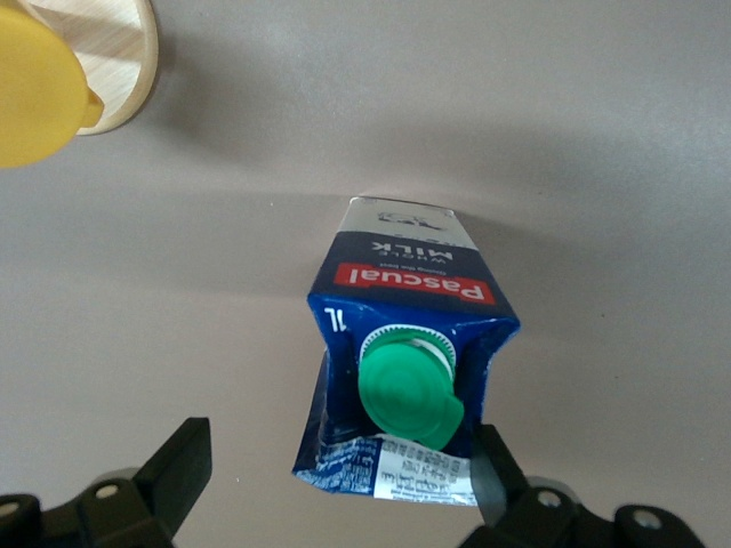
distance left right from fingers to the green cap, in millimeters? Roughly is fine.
22mm to the right

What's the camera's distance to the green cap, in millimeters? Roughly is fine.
About 133mm

